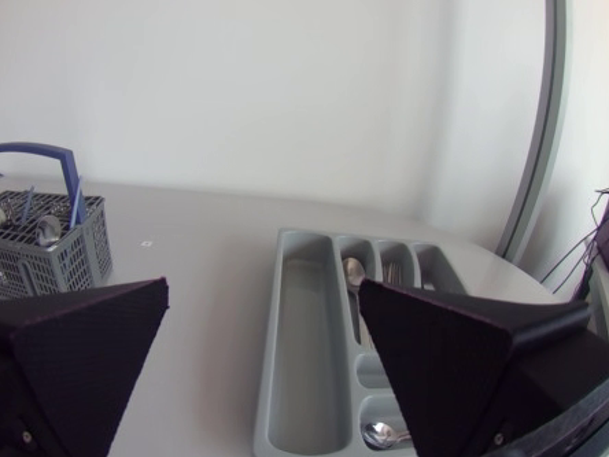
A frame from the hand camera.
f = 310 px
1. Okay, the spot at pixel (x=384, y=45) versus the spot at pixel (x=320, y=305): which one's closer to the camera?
the spot at pixel (x=320, y=305)
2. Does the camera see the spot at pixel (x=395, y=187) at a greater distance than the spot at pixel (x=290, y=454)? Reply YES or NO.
YES
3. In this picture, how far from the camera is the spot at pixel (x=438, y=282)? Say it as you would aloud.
forty-eight centimetres
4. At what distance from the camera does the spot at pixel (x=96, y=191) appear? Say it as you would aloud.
sixty-six centimetres
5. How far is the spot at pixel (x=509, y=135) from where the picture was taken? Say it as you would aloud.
seventy-four centimetres
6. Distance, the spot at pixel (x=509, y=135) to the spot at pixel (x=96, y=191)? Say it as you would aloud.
one hundred fifteen centimetres
